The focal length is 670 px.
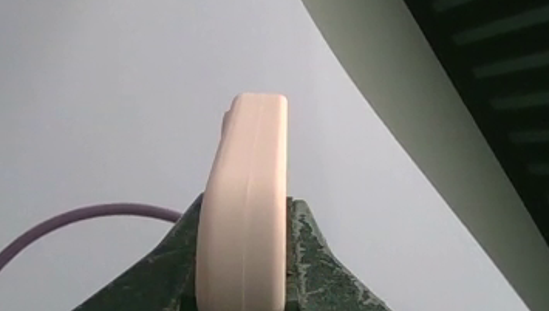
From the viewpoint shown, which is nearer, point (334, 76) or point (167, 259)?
point (167, 259)

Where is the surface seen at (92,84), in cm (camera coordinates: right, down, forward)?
(-21.8, -8.6, 79.6)

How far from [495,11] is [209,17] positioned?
1.704 meters

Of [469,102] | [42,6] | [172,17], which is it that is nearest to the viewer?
[42,6]

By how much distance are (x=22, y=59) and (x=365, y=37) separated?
186.3cm

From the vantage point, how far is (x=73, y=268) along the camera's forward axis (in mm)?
771

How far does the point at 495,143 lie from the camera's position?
2.714 metres

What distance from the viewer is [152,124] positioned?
818mm

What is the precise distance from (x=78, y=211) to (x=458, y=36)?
79.96 inches

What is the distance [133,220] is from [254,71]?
24.6 centimetres

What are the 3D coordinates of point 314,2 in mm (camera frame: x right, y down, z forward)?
(148, -564, 2400)

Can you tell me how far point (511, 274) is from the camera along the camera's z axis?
2.667 m

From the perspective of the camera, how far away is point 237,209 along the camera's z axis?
0.342 feet

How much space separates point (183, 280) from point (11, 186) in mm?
713

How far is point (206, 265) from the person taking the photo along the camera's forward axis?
99mm

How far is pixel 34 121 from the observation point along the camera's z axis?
76.8 cm

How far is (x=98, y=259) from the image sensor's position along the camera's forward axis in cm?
78.2

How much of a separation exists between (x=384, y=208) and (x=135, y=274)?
84.4 centimetres

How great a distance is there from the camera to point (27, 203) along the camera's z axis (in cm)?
75.6

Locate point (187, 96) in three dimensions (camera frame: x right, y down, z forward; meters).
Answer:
(-0.109, -0.076, 0.840)

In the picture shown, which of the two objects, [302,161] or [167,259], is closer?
[167,259]

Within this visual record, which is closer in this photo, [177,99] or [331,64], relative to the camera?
[177,99]

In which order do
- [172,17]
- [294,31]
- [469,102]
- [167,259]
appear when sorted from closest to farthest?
[167,259] < [172,17] < [294,31] < [469,102]
